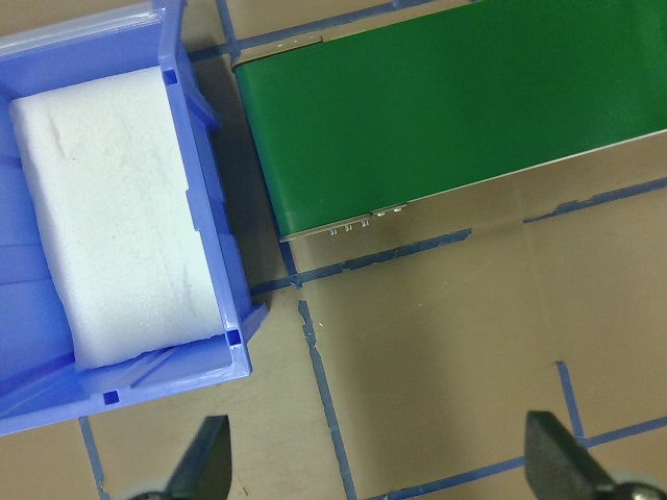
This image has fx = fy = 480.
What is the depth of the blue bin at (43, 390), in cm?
39.1
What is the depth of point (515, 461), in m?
0.494
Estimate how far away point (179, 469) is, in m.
0.115
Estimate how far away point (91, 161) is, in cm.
45.0
